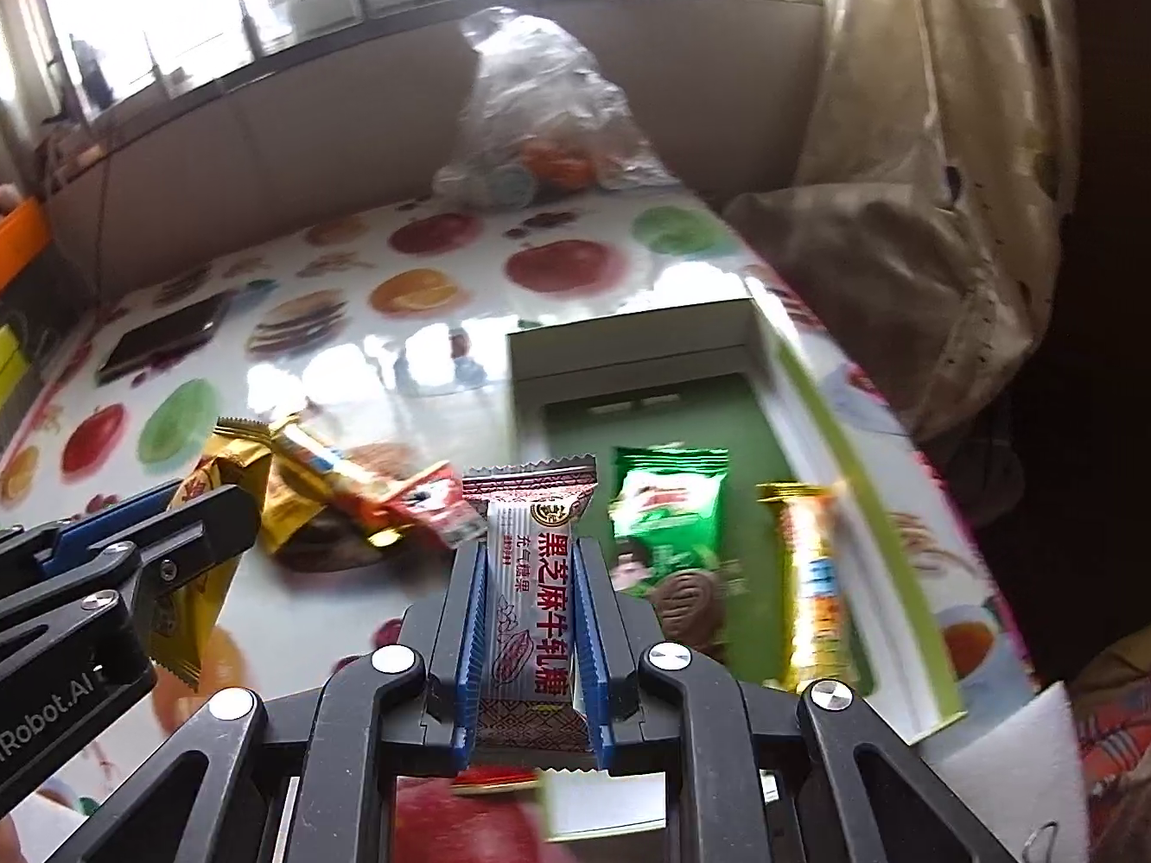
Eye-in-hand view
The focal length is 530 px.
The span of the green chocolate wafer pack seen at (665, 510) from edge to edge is 48 millimetres.
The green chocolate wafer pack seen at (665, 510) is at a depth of 219 millimetres.
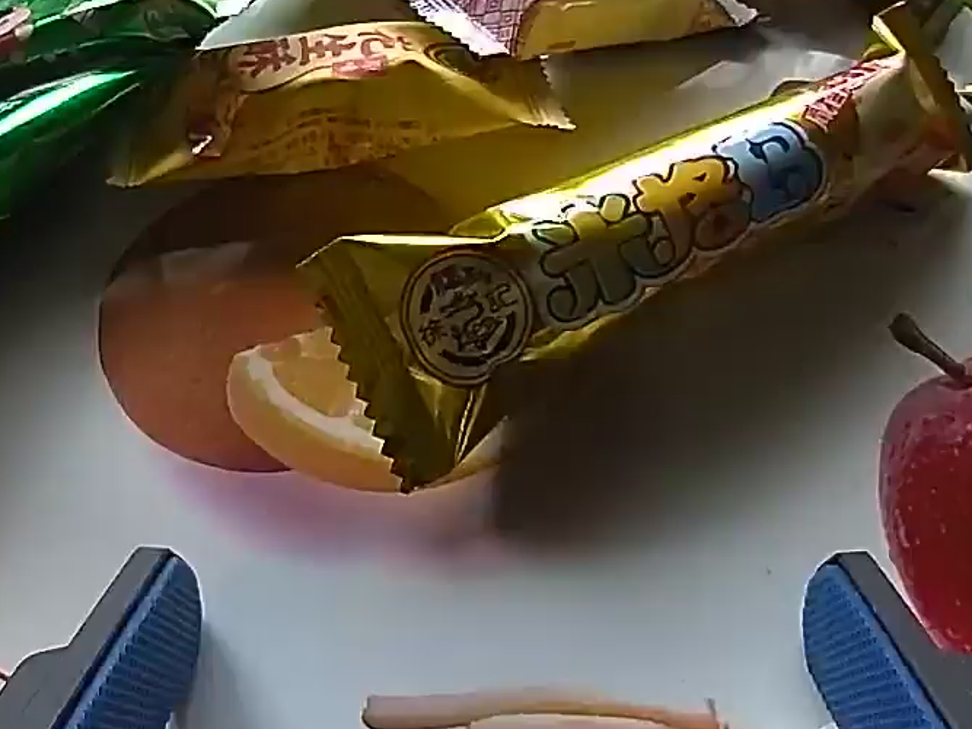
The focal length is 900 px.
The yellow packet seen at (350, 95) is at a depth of 151 millimetres.
